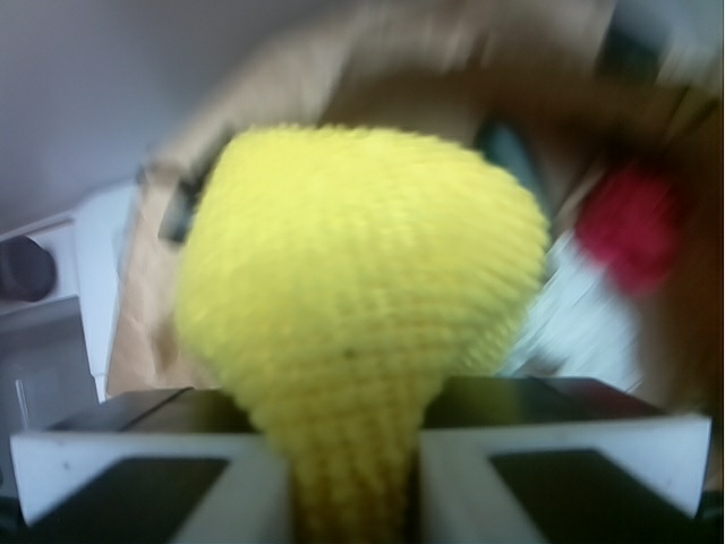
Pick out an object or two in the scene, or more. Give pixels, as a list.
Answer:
- brown paper bin [146, 307]
- yellow cloth [363, 273]

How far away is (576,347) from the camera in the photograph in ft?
0.558

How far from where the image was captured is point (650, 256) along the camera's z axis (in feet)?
0.532

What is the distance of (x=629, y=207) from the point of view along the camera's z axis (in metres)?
0.165

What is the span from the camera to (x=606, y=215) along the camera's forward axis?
17.2 cm

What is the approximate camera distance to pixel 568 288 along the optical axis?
0.570 feet
